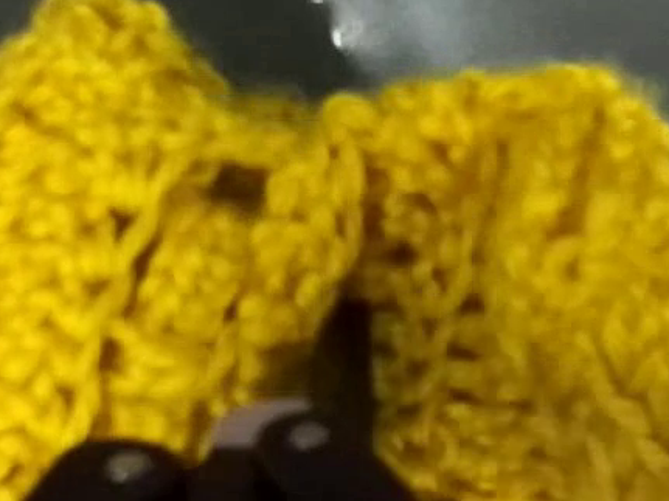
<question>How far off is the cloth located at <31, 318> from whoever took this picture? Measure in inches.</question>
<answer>5.8 in</answer>
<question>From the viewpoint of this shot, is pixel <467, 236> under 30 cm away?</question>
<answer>yep</answer>
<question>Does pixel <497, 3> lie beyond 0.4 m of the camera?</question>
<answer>nope</answer>
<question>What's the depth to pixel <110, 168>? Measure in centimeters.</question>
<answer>14.9 cm</answer>
